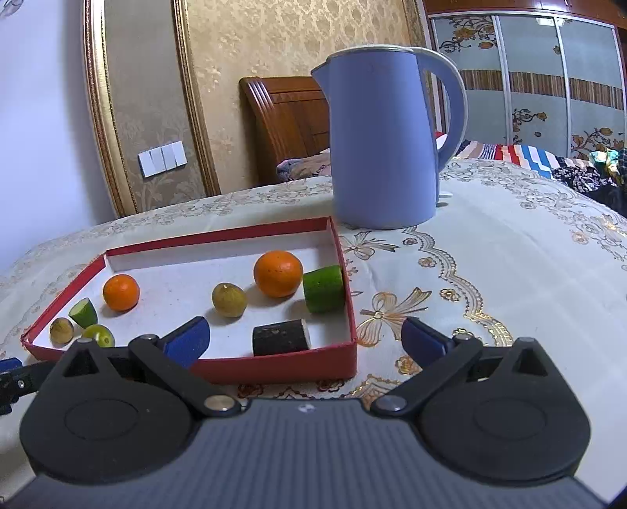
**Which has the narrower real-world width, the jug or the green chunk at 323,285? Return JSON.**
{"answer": "green chunk"}

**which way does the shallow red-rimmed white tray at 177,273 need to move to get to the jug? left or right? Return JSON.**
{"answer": "right"}

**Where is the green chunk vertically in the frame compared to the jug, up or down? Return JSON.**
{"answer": "down"}

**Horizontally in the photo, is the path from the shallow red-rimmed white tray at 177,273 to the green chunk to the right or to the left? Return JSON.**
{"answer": "right"}

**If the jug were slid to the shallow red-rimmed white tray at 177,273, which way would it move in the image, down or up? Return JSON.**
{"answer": "down"}

